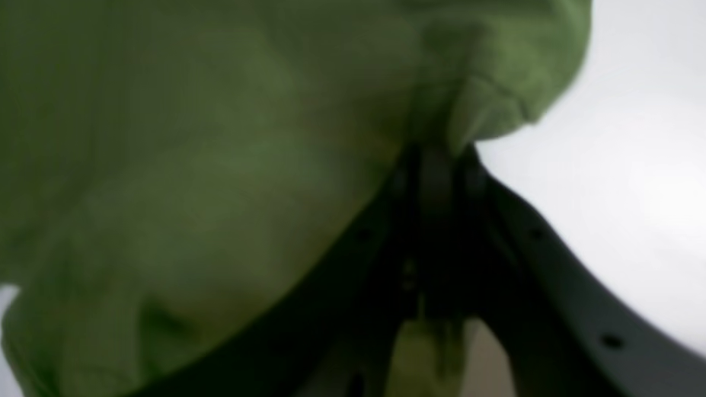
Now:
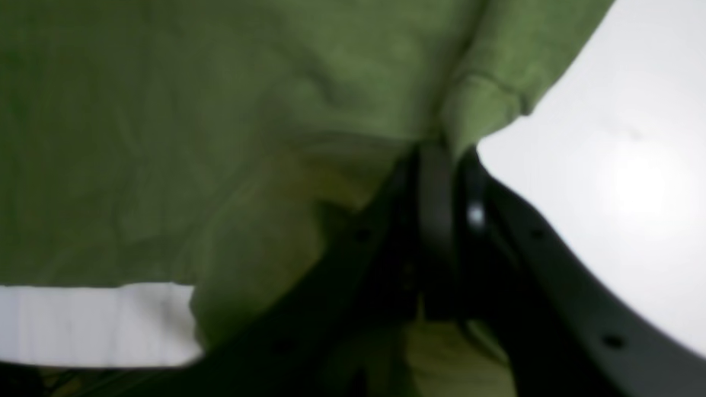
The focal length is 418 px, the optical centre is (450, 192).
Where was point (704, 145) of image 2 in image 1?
out of view
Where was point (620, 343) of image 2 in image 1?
on the gripper
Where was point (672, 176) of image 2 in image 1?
out of view
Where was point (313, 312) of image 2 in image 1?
on the gripper
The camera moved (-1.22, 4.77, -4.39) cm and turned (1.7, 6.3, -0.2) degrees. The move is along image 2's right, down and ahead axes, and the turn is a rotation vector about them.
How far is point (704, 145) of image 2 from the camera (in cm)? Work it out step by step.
Match in image 1: out of view, so can't triangulate
Depth ≈ 17.5 cm
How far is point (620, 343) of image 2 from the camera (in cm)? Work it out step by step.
Match in image 1: it moves with the camera, so can't triangulate
Depth ≈ 5.8 cm
